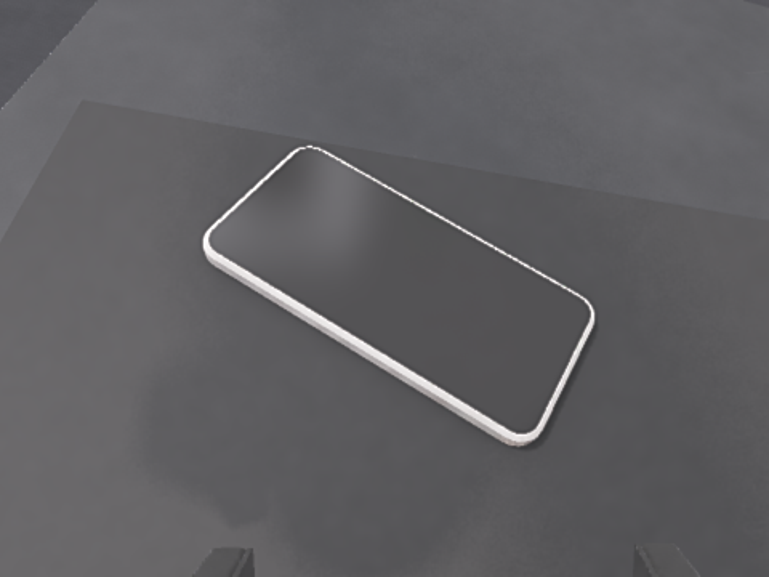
Query: Do you know how far the fingertips are from the phone in metres? Roughly is fine.
Result: 0.10
Query: Before grasping the spot at column 607, row 356, what lateral and vertical alignment move is needed in metres? Roughly is fine. Positive means right and down.
Result: (0.07, -0.03)
Query: how far to the spot at column 595, row 382 from gripper tips in each direction
(Unit: metres) Roughly is fine. Count right and down and forward as positive.
Result: (0.06, -0.03, 0.08)
Query: Find the gripper displacement, left-right and up-down in the camera view, that aligns it with the spot at column 577, row 298. (Unit: metres) Roughly is fine. Count right and down as positive.
Result: (0.05, -0.06)
